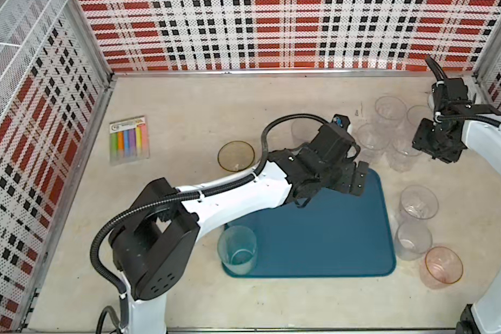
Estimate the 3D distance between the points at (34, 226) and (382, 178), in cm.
83.3
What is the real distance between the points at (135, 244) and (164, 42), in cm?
81.9
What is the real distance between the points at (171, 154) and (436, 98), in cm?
66.8
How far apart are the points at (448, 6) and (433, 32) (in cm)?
9.4
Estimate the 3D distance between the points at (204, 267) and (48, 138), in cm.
50.6
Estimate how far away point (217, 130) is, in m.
1.119
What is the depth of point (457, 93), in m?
0.767
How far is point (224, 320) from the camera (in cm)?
78.8
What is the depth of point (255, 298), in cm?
82.9
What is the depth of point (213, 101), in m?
1.148
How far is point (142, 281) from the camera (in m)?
0.470
